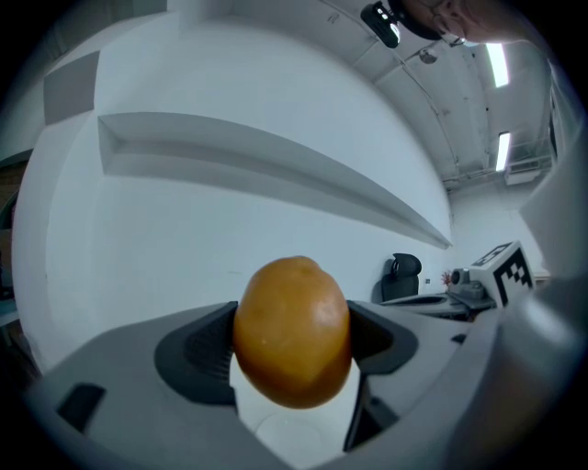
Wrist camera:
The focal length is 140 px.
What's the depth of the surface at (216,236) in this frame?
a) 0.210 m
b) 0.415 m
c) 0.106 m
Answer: b
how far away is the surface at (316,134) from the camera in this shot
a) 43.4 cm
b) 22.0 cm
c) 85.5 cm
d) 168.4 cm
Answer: a
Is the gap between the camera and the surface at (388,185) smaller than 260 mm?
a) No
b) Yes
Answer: a
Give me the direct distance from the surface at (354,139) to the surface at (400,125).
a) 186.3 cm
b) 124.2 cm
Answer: b
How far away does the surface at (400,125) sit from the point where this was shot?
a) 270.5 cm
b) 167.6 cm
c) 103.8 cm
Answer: c
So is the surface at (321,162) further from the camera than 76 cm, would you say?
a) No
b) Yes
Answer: a
